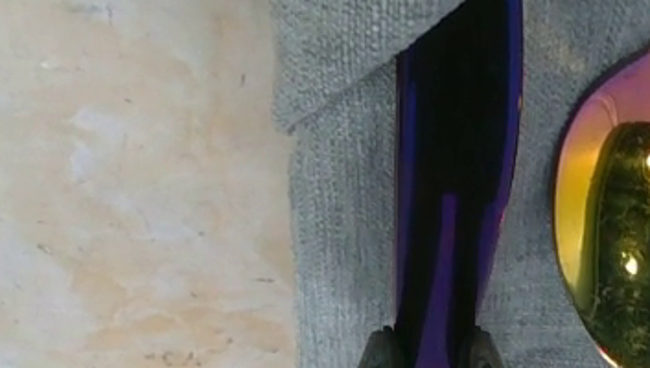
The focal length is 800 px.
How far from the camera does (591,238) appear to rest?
0.447 ft

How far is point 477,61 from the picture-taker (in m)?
0.105

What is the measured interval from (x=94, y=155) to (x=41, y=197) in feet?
0.050

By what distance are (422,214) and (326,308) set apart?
39 mm

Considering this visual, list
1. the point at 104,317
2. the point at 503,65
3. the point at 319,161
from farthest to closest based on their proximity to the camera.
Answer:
the point at 104,317, the point at 319,161, the point at 503,65

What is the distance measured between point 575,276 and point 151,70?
0.082m

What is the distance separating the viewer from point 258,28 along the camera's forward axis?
0.431ft

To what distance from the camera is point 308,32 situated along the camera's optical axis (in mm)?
105

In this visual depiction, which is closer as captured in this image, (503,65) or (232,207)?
(503,65)

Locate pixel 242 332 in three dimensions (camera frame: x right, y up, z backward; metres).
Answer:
(-0.019, -0.035, -0.190)

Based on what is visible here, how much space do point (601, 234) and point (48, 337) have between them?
0.123 m

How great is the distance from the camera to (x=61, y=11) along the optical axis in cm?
12.8

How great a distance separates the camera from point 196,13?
0.129 meters

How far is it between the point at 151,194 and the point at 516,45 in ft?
0.262

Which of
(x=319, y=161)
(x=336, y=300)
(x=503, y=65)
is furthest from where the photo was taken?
(x=336, y=300)

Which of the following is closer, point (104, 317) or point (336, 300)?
point (336, 300)

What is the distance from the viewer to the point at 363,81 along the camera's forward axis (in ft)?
0.385

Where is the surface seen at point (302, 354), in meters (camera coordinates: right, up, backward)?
(-0.004, -0.036, -0.167)

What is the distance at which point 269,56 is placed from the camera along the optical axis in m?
0.135

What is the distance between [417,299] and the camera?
0.428ft

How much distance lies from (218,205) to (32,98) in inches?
1.48

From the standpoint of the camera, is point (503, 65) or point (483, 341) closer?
point (503, 65)

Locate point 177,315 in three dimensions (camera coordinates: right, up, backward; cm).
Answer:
(-3.2, -3.0, -18.4)
